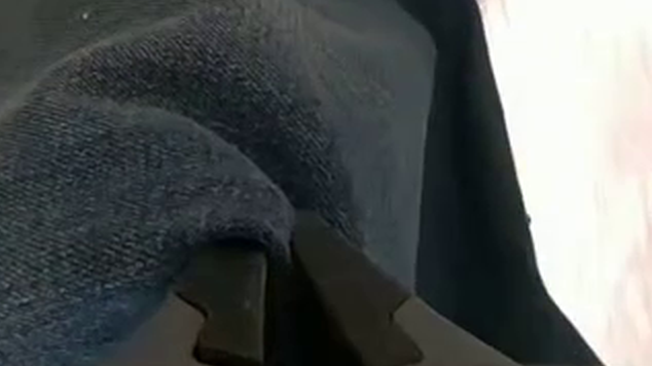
Of point (x=548, y=136) and point (x=105, y=165), the camera is closer to point (x=105, y=165).
Point (x=558, y=186) sits 33 cm from the camera.
Point (x=95, y=95) appears at a camera distance of 11 cm.
The distance between the lens and point (x=44, y=196) is 10 cm.
